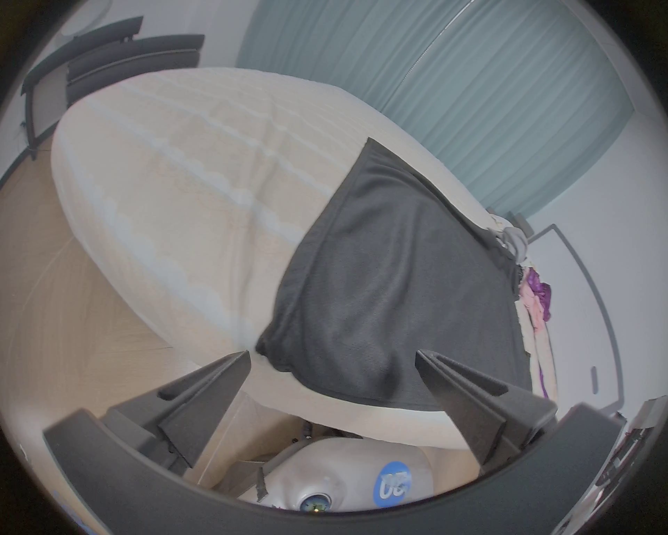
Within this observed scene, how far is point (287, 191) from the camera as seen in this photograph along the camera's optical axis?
0.518 ft

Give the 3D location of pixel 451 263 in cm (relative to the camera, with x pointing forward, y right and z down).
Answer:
(24.2, 17.7, -0.7)

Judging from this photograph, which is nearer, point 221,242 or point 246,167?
point 221,242

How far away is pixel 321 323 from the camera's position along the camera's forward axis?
110mm

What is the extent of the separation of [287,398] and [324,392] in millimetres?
31

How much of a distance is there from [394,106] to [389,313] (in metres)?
1.689

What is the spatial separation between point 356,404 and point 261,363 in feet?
0.228

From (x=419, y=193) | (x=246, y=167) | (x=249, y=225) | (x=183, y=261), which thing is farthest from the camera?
(x=419, y=193)

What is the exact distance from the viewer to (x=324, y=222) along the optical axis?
6.19 inches

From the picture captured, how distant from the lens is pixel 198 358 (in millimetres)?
95

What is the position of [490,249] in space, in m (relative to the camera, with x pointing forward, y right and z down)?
(0.385, 0.416, -0.047)

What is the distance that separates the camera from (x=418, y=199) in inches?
11.54

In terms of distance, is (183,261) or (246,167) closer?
(183,261)

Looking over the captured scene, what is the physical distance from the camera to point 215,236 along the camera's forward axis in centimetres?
10.8

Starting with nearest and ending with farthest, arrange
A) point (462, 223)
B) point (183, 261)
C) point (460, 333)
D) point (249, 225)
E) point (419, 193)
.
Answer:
point (183, 261) → point (249, 225) → point (460, 333) → point (419, 193) → point (462, 223)

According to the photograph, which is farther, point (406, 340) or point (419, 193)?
point (419, 193)

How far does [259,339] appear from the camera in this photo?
0.096 m

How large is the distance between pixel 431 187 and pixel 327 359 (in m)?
0.421

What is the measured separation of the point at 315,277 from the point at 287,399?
8.9 centimetres

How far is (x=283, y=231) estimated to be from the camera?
13.5 cm

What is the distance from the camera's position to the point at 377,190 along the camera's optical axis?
0.759 ft

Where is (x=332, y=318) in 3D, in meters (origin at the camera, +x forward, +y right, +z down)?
(0.114, -0.001, 0.033)

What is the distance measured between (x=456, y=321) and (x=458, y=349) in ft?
0.113
